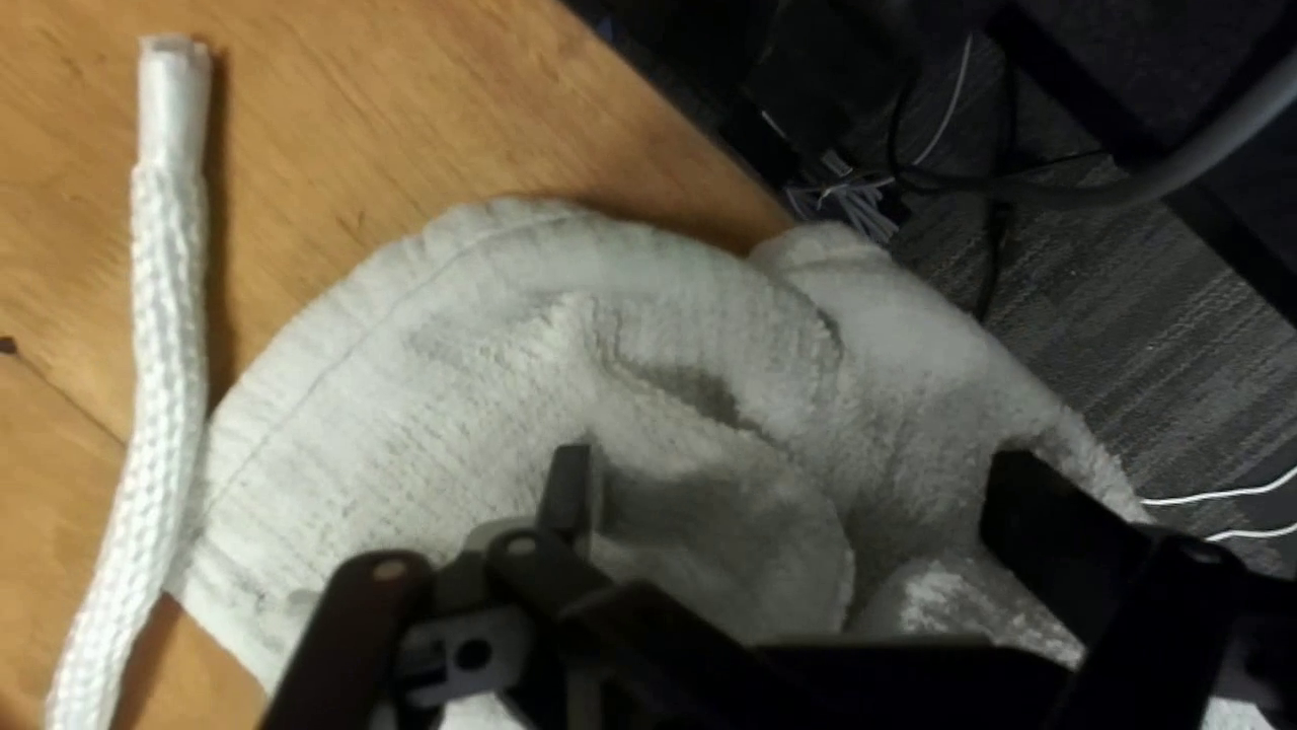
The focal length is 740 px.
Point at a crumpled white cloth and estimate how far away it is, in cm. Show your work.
Position in the image: (405, 385)
Endpoints: (208, 448), (1083, 420)
Size in the image = √((1083 − 208)² + (448 − 420)²) = 875 px
True size ≈ 19.3 cm
Depth = focal length × true size / size in the image = 740 × 19.3 / 875 = 16.3 cm
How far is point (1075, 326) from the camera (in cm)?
110.3
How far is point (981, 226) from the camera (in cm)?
107.8
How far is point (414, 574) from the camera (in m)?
0.106
